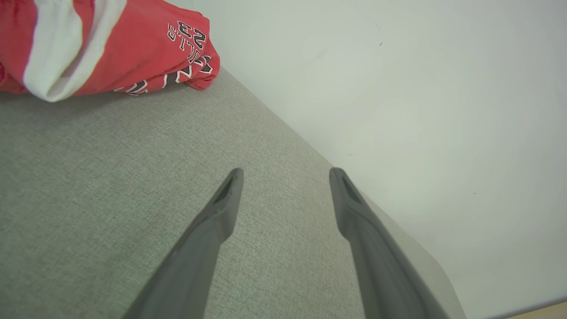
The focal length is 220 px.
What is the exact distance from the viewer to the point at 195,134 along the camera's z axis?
235 millimetres

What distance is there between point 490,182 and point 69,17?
3.064ft

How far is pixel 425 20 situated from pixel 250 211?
0.54 meters

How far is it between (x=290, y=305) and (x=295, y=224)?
0.266 feet

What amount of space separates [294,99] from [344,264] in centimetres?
41.9

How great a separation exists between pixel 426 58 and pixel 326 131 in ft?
0.96

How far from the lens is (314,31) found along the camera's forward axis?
487mm

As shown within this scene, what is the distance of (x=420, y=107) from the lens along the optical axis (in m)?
0.55

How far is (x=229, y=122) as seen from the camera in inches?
11.41

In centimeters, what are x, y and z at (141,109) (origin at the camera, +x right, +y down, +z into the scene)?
(-14.0, -4.5, 20.9)

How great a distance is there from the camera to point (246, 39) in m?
0.51

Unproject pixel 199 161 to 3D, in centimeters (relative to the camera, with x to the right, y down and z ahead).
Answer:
(-8.4, 0.6, 21.7)

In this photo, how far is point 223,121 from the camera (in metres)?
0.28

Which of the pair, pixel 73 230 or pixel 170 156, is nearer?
pixel 73 230

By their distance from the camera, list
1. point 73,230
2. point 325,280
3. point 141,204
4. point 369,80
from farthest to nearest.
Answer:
1. point 369,80
2. point 325,280
3. point 141,204
4. point 73,230

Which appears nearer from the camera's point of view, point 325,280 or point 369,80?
point 325,280

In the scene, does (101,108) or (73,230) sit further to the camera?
(101,108)

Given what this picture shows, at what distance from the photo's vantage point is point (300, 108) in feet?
1.92

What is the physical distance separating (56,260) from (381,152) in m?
0.66

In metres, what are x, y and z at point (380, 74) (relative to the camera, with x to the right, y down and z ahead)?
(0.236, -0.195, 0.516)

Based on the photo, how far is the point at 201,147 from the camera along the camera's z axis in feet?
0.75

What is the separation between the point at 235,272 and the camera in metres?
0.18

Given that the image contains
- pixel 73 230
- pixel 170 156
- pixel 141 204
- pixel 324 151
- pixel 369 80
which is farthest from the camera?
pixel 324 151
